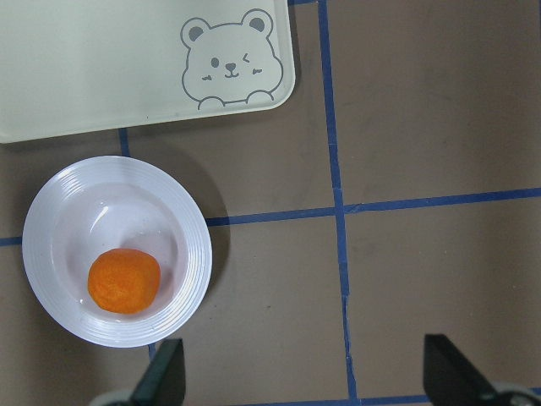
gripper needs to avoid the orange located at (x=124, y=274) — move left or right?
Answer: right
Name the horizontal direction in the image that the tray located at (x=95, y=65) should be moved to align with the gripper.
Answer: right
fingertips past the tray located at (x=95, y=65) after moving the gripper 7.2 in forward?
Answer: no
Camera stays still; the round plate located at (x=104, y=203) moves. Right or left to be horizontally centred?
Answer: right
Down or up in the picture: which way must the round plate located at (x=104, y=203) go to end up at the orange located at (x=124, y=274)?
Answer: down
Moving 5.4 in along the pointing direction, do the gripper's fingertips undershoot the orange located at (x=124, y=274)?
Answer: yes
Looking at this image, if the gripper moves 20 in forward, will the fingertips stop short of the round plate located at (x=104, y=203)?
Answer: no
Compared with the round plate located at (x=104, y=203), is the tray located at (x=95, y=65) down or up in the picture?
Answer: up
